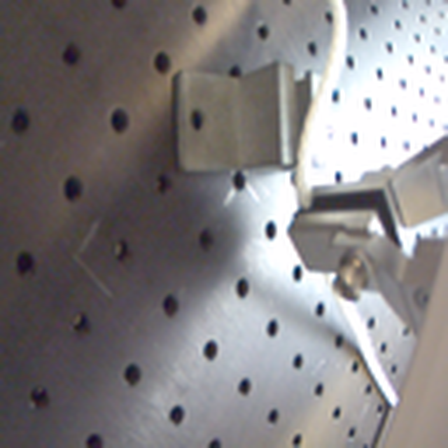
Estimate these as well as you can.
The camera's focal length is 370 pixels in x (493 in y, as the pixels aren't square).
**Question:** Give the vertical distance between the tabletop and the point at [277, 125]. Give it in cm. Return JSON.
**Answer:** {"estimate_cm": 2.6}

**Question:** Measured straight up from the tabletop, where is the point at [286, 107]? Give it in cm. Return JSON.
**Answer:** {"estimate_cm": 2.8}

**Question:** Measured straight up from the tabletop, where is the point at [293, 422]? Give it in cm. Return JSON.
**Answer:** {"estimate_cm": 0.0}

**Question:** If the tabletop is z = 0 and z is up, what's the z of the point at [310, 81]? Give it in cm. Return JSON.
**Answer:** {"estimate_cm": 2.6}

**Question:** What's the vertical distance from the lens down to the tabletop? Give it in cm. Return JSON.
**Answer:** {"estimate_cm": 12.2}

